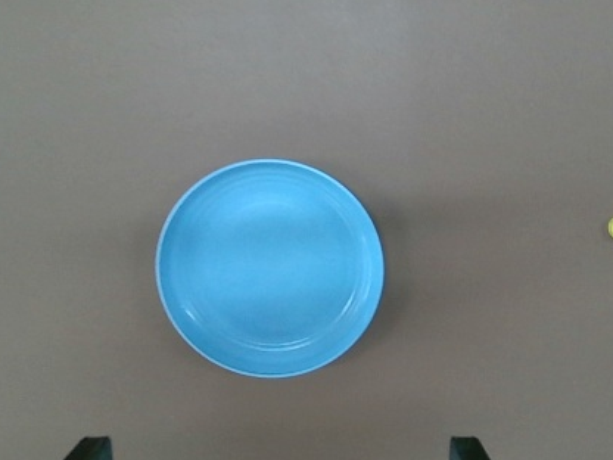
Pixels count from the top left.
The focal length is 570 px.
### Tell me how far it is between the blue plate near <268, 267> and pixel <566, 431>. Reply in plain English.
Between the blue plate near <268, 267> and pixel <566, 431>, the distance is 13.1 inches.

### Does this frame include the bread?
no

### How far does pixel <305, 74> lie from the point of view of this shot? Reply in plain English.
The depth at pixel <305, 74> is 19.1 inches.

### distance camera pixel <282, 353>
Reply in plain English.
The estimated depth of pixel <282, 353> from the camera is 20.4 inches.

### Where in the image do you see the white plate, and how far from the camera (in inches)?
I'd need a view that shows the white plate, and this one doesn't.

